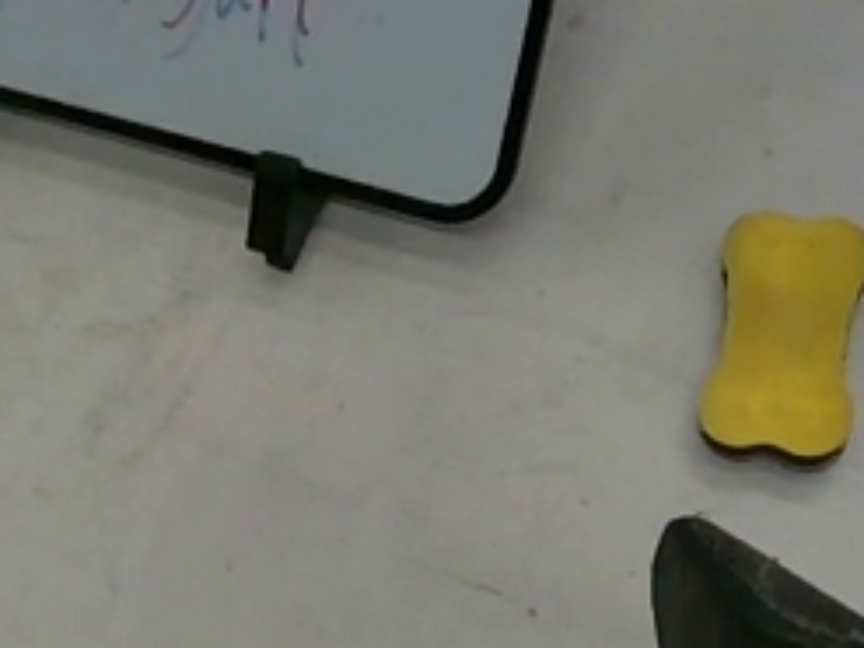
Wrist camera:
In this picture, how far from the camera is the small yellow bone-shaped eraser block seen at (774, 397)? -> 0.372 m
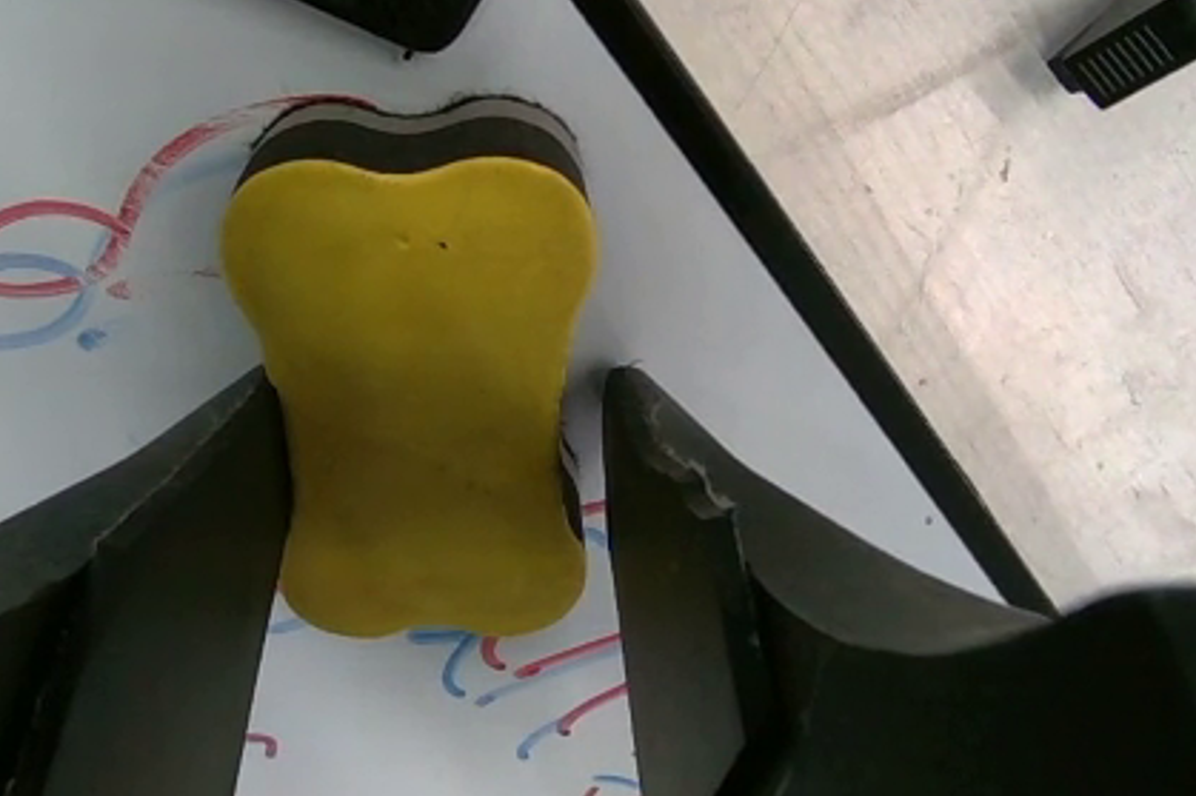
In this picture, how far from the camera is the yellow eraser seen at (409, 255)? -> 0.128 m
